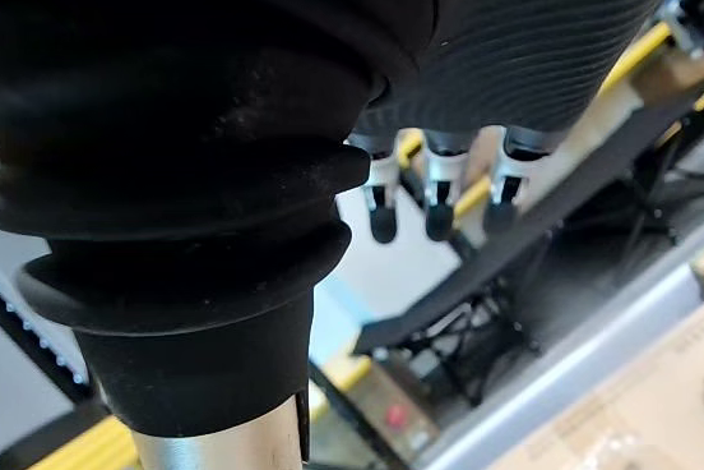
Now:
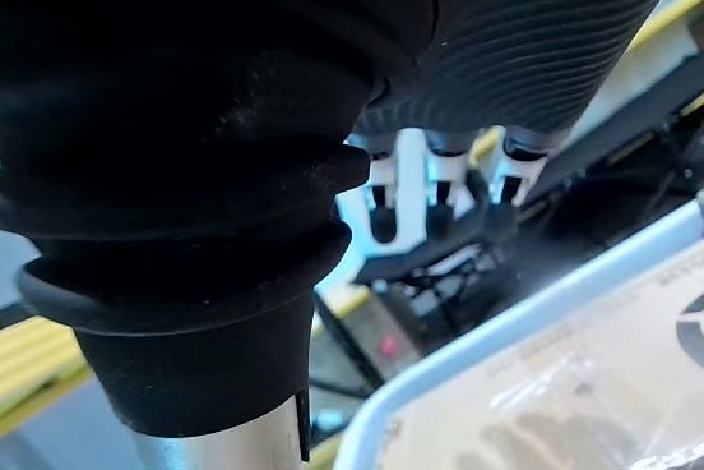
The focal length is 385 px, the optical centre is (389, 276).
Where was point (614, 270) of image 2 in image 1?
[626, 336]
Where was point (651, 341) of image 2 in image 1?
[683, 413]
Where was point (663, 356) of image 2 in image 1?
[700, 429]
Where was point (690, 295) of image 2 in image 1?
out of view
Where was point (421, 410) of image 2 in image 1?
out of view
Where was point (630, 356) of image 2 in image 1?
[668, 431]
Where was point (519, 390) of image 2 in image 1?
out of view
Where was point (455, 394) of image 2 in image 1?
out of view
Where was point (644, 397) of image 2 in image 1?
out of view
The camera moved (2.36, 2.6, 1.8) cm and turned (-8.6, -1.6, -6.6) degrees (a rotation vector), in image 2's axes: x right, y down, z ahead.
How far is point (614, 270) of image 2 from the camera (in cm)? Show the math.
Match in image 1: (626, 336)
Lens distortion: small
Without the rotation = (626, 336) rotated by (8.6, 1.6, 6.6) degrees = (632, 306)
Shift in y = 306 - 270 = 36 px
Pixels from centre = 306 - 276 = 30 px
Depth = (focal length * move down - pixels from centre * move ahead) / shift = (385 * 2.6 - 30 * 1.8) / 36 = (1001 - 54) / 36 = 947 / 36 = 26.3 cm
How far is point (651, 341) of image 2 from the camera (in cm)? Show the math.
Match in image 1: (683, 413)
Lens distortion: small
Without the rotation = (683, 413) rotated by (8.6, 1.6, 6.6) degrees = (672, 385)
Shift in y = 385 - 341 = 44 px
Pixels from centre = 385 - 276 = 109 px
Depth = (focal length * move down - pixels from centre * move ahead) / shift = (385 * 2.6 - 109 * 1.8) / 44 = (1001 - 196.2) / 44 = 804.8 / 44 = 18.3 cm
